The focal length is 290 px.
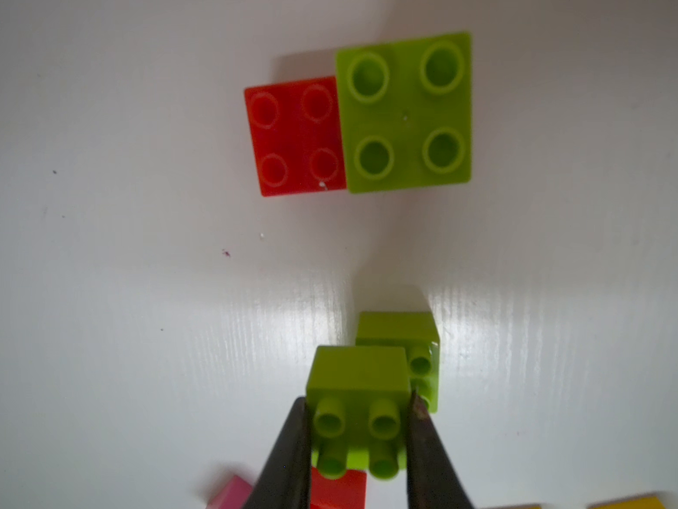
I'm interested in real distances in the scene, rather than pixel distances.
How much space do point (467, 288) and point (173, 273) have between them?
0.409 feet

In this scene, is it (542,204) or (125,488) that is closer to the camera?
(542,204)

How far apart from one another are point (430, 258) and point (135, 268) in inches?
4.95

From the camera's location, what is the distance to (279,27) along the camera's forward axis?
10.2 cm

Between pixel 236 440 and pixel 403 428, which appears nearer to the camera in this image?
pixel 403 428

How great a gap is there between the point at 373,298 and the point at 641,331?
10.9cm

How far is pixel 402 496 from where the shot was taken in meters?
0.15

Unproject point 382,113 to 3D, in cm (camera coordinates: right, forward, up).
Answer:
(1.1, 7.2, 3.3)

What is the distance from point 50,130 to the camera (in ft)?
0.39

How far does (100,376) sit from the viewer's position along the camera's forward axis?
148mm

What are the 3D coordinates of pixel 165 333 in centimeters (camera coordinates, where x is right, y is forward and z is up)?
(-7.9, 13.8, -3.3)

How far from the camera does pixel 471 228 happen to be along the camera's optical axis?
110 mm

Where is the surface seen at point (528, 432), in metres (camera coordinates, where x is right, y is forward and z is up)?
(0.087, 0.129, -0.076)

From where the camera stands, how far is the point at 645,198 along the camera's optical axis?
9.9cm

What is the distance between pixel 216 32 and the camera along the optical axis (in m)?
0.10

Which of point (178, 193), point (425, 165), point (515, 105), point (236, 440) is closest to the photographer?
point (425, 165)

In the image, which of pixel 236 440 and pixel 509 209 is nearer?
pixel 509 209

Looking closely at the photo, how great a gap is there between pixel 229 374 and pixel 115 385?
59 mm

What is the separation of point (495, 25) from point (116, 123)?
14.1cm

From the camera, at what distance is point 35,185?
0.13 m

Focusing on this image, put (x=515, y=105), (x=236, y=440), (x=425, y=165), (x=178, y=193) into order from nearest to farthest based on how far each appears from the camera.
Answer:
(x=425, y=165)
(x=515, y=105)
(x=178, y=193)
(x=236, y=440)

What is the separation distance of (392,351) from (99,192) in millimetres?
131

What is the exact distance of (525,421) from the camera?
5.03 inches
